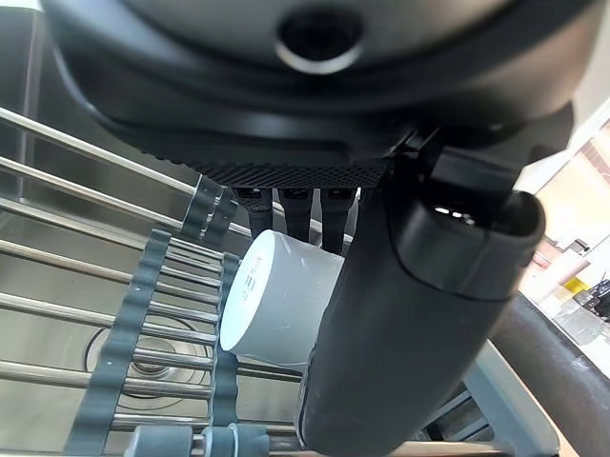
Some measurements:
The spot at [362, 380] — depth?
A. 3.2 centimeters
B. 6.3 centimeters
B. 6.3 centimeters
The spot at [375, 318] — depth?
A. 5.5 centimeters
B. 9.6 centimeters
A. 5.5 centimeters
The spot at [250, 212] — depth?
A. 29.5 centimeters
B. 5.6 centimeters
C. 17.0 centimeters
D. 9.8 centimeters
C. 17.0 centimeters
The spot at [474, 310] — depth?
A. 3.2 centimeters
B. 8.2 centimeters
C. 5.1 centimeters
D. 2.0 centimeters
C. 5.1 centimeters
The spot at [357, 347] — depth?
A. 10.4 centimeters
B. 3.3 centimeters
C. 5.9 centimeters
C. 5.9 centimeters
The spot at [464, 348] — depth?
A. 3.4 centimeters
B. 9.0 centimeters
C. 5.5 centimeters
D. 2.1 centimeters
C. 5.5 centimeters
